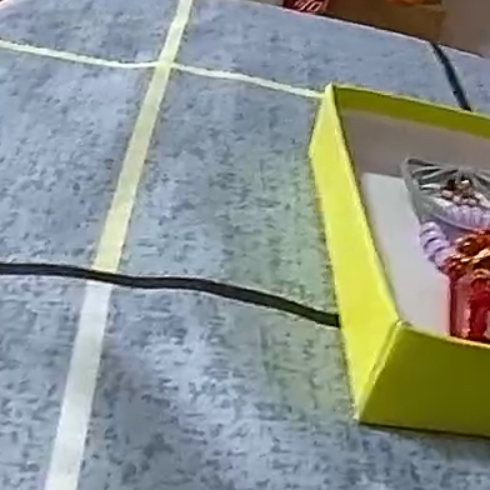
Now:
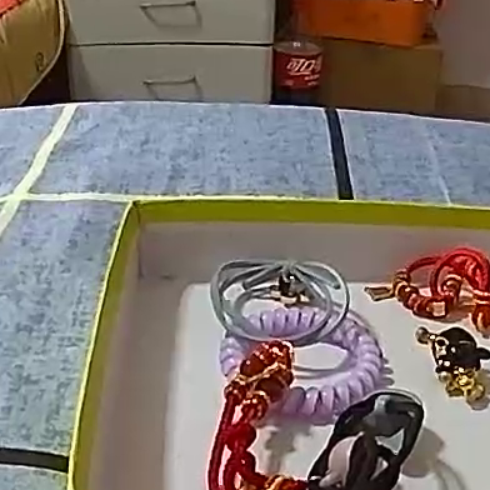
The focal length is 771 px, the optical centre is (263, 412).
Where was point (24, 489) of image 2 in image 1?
[271, 327]
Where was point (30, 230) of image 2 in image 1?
[191, 96]
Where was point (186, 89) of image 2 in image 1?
hidden
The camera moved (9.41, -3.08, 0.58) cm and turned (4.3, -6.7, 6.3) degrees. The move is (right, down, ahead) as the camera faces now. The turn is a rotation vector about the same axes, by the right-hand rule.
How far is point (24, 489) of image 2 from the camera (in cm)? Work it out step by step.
Match in image 1: (271, 327)
Lens distortion: too large to triangulate
Depth ≈ 21.2 cm
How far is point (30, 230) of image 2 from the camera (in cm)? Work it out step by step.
Match in image 1: (191, 96)
Lens distortion: too large to triangulate
Depth ≈ 32.0 cm
